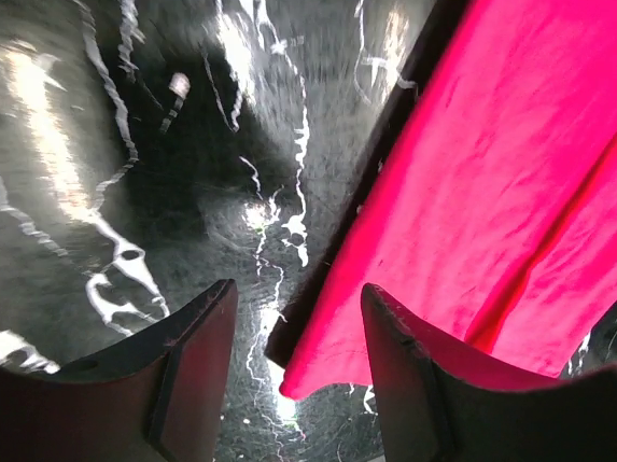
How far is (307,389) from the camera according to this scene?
0.21 m

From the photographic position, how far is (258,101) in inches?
5.84

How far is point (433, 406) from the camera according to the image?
2.70 inches

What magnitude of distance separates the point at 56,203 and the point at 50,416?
11.3 centimetres

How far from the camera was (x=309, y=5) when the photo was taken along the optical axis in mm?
139

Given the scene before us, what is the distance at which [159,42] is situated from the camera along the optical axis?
0.424 feet

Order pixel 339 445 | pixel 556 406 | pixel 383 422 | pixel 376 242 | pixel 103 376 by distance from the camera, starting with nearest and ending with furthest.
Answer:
pixel 556 406 < pixel 103 376 < pixel 383 422 < pixel 376 242 < pixel 339 445

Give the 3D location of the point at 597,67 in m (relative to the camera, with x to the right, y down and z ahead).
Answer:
(0.127, -0.072, 0.186)

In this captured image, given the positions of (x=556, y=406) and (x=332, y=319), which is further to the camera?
(x=332, y=319)

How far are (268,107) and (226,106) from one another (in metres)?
0.01

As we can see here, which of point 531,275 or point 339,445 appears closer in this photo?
point 531,275

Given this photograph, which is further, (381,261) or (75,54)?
(381,261)

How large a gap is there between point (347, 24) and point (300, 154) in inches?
1.91

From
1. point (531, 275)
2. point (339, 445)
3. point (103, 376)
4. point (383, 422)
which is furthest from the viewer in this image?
point (339, 445)

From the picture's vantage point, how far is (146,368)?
2.77 inches

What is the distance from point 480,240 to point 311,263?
0.292ft

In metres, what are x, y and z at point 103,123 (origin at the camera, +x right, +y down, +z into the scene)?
(-0.066, -0.035, 0.134)

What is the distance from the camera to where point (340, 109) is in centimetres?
16.0

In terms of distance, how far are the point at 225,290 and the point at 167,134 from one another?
0.06 metres

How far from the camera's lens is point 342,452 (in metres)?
0.27

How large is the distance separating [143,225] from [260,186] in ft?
0.15

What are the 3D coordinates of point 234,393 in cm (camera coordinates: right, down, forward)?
(-3.8, 8.3, 21.3)

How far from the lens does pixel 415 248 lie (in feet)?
0.65
